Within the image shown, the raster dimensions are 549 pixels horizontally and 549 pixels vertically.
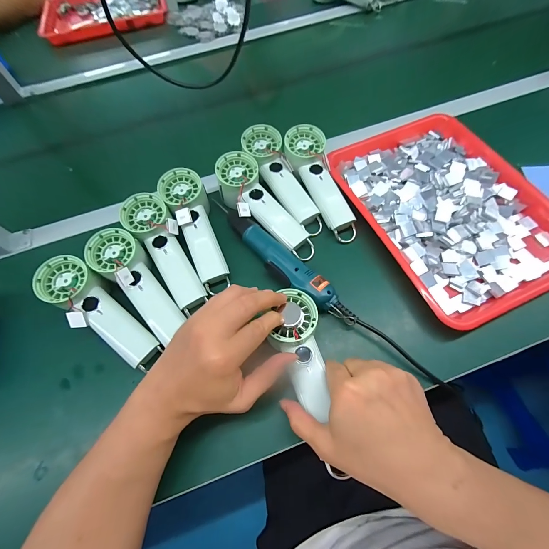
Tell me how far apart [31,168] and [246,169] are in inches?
25.50

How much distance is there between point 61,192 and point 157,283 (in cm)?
65.8

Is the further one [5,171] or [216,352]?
[5,171]

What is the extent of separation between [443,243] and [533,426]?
101.3 cm

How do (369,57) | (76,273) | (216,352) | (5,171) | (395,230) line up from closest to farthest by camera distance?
(216,352) < (76,273) < (395,230) < (5,171) < (369,57)

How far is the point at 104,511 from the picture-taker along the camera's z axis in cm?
23.2

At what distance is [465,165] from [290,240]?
31.2 cm

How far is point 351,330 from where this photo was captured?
35.4 centimetres

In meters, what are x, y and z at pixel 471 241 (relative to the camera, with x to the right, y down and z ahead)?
(0.278, -0.046, 0.395)

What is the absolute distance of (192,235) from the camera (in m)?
0.398

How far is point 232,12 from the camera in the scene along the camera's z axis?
738 mm

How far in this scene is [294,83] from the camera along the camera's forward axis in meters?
1.192

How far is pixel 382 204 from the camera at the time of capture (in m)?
0.423

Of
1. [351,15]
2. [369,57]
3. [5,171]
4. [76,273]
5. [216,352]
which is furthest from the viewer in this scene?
[369,57]

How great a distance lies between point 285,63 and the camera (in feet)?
3.737

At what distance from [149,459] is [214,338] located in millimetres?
129

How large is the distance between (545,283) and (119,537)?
54.8 cm

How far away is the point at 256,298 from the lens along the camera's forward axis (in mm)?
264

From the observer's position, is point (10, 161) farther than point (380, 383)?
Yes

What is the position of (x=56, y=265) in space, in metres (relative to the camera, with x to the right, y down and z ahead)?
(-0.281, -0.011, 0.356)

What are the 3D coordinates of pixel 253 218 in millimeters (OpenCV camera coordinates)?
(-33, -84, 419)

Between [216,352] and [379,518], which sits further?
[379,518]

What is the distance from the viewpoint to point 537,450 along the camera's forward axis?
91.8cm
